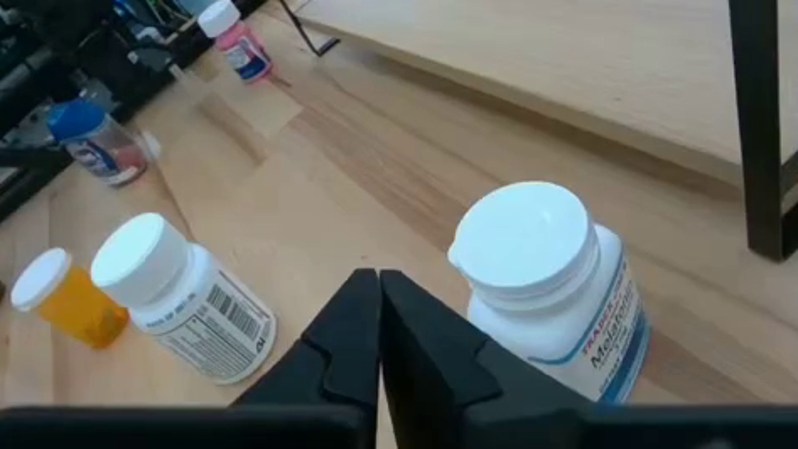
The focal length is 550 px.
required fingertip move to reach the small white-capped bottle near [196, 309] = left 2.9 inches, then down 3.4 inches, then forward 5.1 inches
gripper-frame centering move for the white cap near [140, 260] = left 3.7 inches, then down 2.2 inches
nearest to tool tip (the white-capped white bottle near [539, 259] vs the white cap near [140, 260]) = the white-capped white bottle
